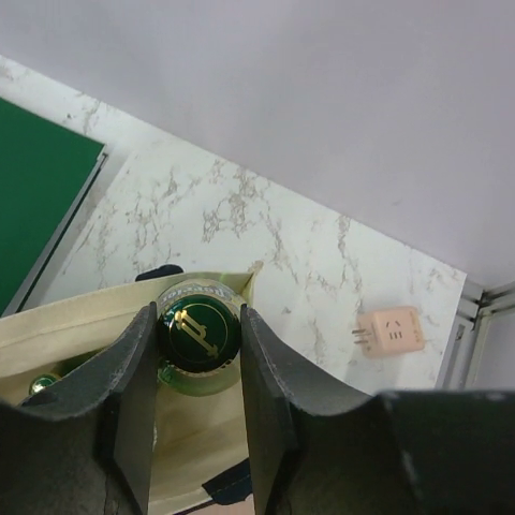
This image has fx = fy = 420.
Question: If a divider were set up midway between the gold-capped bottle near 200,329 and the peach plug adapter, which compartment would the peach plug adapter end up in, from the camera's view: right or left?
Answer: Right.

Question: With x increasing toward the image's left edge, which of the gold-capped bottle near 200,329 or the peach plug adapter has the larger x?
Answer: The gold-capped bottle.

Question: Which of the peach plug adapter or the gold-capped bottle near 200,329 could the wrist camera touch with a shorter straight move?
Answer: The gold-capped bottle.

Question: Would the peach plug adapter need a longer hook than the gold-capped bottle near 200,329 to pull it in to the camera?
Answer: Yes.

